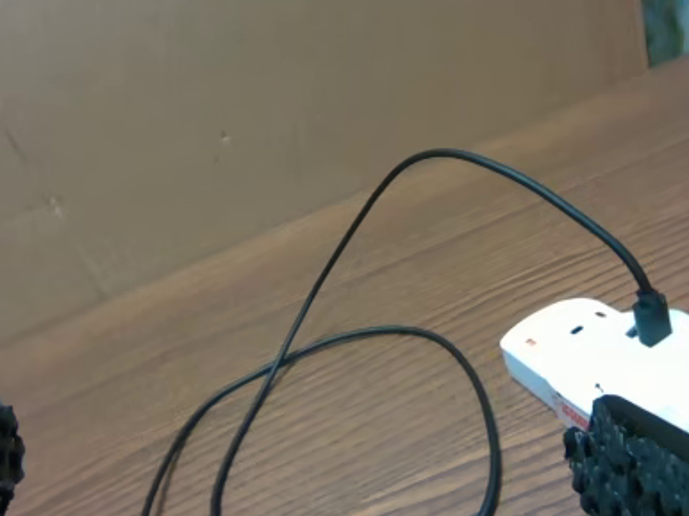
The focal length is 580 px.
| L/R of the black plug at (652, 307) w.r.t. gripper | Right |
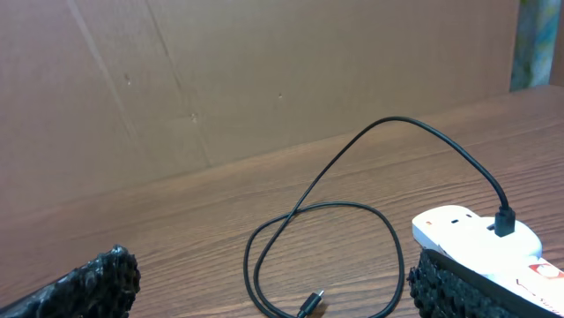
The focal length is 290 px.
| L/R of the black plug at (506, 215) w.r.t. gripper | Right |
